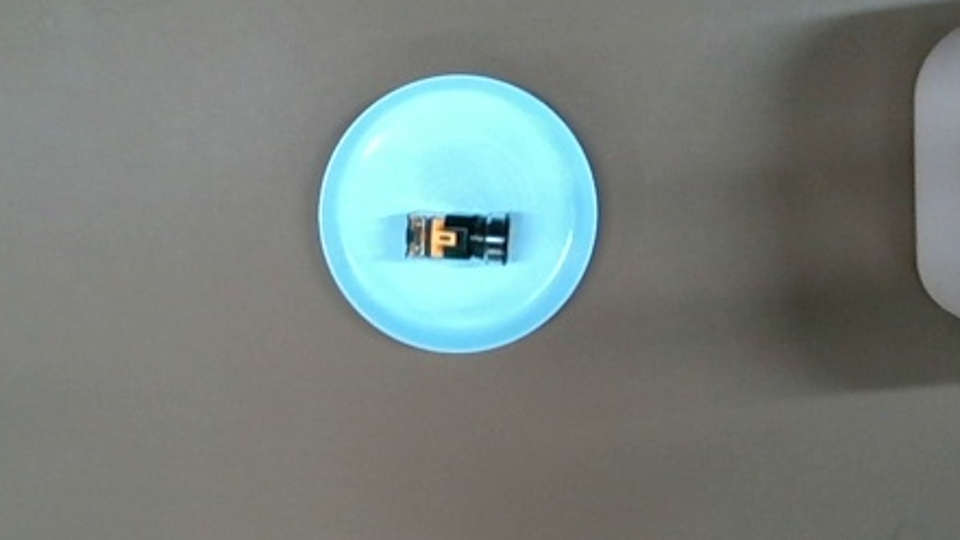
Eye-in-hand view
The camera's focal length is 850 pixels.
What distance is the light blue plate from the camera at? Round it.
The distance between the camera and the light blue plate comes out to 57 centimetres.

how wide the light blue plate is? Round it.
The light blue plate is approximately 19 centimetres in width.

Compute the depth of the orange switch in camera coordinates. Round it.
The distance between the lens and the orange switch is 55 centimetres.

